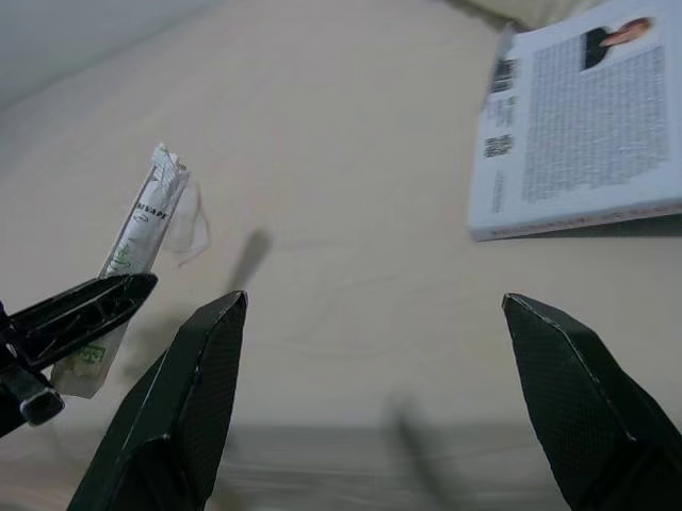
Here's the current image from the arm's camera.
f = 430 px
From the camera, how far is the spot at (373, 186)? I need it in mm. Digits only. 298
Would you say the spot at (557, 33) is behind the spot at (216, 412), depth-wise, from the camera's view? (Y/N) Y
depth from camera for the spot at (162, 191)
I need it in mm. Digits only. 251
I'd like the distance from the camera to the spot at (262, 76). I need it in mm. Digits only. 544
